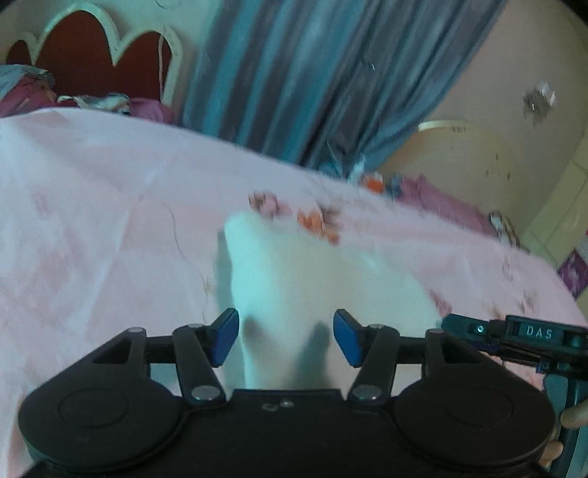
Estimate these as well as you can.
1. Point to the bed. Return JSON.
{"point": [92, 220]}
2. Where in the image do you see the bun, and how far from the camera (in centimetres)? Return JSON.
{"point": null, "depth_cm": null}
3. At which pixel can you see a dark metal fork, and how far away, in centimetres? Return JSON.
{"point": null, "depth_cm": null}
